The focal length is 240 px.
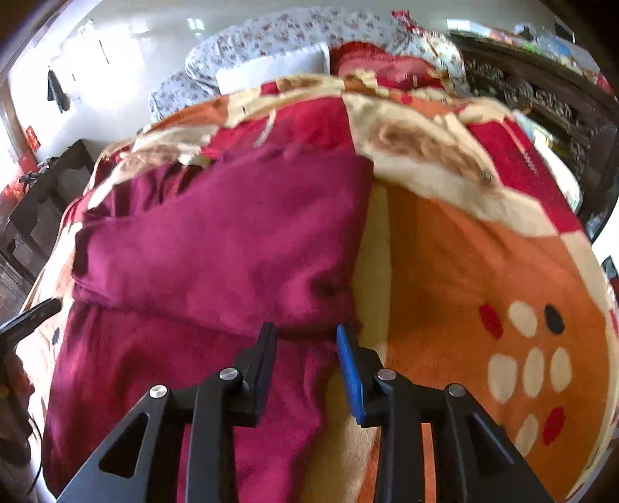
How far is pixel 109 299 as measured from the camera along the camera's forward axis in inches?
7.53

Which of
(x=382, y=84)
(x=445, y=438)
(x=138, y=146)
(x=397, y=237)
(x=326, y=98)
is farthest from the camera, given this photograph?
(x=382, y=84)

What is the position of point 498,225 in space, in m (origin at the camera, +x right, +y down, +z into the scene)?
(0.196, -0.041, 0.180)

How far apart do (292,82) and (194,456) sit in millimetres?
557

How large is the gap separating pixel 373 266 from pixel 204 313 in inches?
4.79

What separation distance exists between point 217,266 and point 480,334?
198mm

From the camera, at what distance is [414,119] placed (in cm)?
30.9

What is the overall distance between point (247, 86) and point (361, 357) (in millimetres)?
828

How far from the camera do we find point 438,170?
0.214m

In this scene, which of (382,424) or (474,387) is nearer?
(382,424)

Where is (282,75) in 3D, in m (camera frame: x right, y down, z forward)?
(-0.069, -0.594, 0.561)

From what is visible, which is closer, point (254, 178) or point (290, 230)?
point (290, 230)

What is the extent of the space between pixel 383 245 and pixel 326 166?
0.242ft

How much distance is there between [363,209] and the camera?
0.155 m

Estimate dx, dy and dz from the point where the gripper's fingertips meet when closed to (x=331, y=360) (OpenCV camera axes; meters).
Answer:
(0.014, 0.018, 0.000)

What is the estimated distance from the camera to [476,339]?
5.17 inches

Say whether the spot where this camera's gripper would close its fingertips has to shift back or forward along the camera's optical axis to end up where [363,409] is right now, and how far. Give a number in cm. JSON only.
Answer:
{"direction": "back", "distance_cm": 6.6}

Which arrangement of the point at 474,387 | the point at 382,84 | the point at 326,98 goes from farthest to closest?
the point at 382,84
the point at 326,98
the point at 474,387

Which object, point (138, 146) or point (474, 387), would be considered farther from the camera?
point (138, 146)

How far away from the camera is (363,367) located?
3.15 inches

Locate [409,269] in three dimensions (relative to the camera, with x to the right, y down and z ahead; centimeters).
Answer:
(7.7, 0.2, 16.3)

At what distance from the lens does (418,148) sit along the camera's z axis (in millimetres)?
274

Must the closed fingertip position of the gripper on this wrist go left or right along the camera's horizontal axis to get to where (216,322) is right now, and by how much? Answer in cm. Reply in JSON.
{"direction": "left", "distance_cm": 5.9}

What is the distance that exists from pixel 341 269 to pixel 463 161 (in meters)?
0.295

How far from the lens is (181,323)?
159mm

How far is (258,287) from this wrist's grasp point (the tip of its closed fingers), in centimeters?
3.9

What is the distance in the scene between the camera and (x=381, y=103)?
32.5 centimetres
